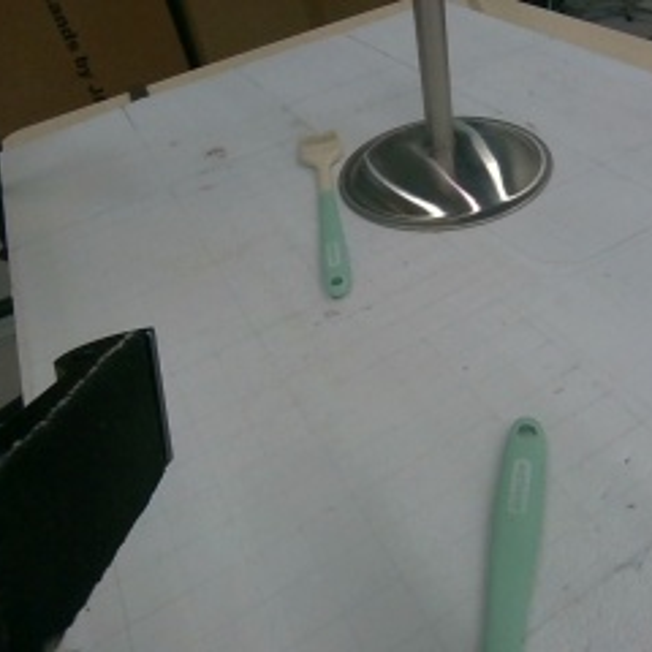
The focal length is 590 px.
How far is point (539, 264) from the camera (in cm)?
32.6
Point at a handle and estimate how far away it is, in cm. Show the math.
Position in the image: (517, 522)
Endpoints: (494, 533), (540, 537)
Size in pixels = √((540 - 494)² + (537 - 533)²) = 46 px
Real size ≈ 1.7 cm
Distance from the camera = focal length × real size / size in pixels = 590 × 1.7 / 46 = 21.8 cm
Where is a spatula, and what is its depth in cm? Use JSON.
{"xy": [321, 150], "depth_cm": 45.0}
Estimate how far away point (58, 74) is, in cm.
170.0
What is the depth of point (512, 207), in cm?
36.5
